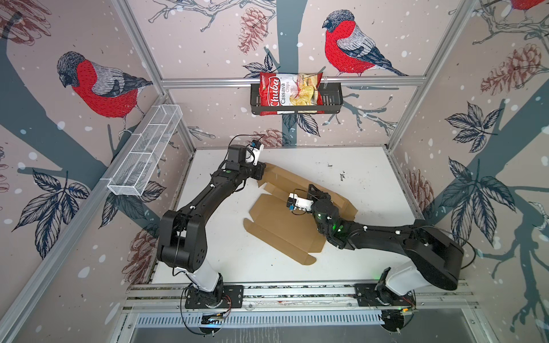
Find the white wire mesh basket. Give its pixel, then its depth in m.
(133, 177), 0.710 m
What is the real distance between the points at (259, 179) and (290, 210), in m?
0.166
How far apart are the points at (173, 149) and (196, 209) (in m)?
0.732
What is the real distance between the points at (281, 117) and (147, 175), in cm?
68.4
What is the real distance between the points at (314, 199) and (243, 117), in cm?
62.6
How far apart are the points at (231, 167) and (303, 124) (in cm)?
60.5
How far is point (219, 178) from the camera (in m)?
0.634
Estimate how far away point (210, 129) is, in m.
1.191
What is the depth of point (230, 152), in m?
0.693
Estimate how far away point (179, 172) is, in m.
1.154
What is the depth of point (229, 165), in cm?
70.0
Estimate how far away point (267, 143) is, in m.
1.260
